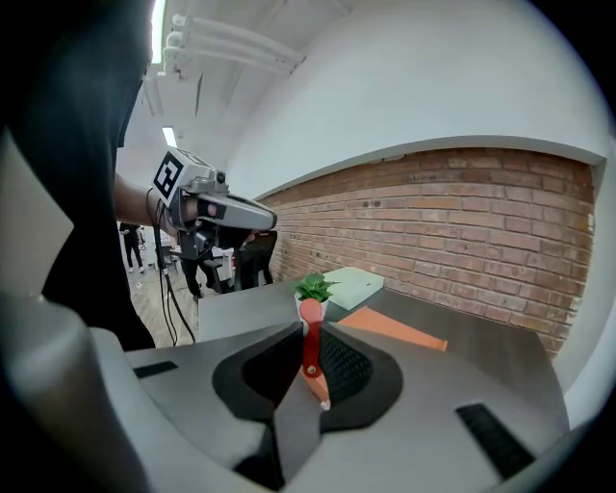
Looking at this photo, is the point at (235,125) or the point at (292,288) farther from where the picture was taken? the point at (235,125)
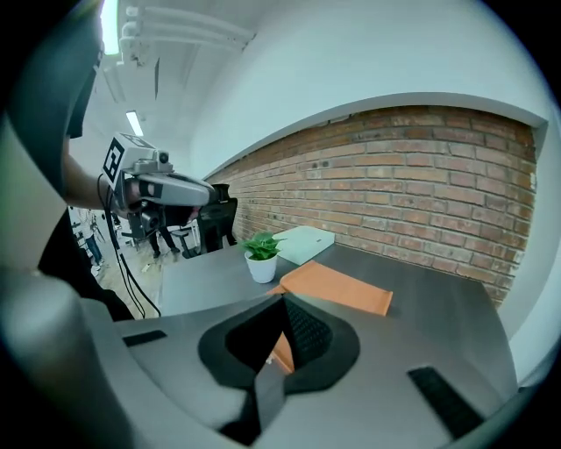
Looking at this photo, is the point at (291,171) or the point at (290,251) farther from where the picture was taken? the point at (291,171)
